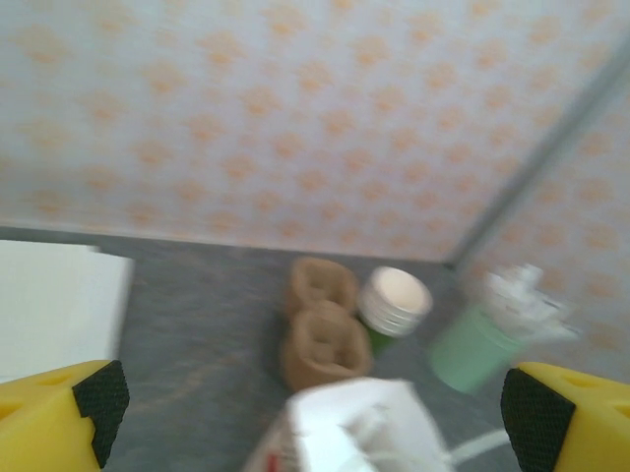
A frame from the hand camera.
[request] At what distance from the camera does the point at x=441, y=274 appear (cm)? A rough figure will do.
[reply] 96
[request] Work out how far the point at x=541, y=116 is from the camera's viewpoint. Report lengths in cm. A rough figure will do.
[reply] 78
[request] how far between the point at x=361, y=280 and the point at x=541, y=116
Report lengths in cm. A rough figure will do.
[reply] 50
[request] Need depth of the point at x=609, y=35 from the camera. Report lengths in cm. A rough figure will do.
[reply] 69
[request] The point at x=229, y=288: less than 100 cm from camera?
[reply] Yep.
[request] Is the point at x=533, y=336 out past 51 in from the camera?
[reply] Nope.
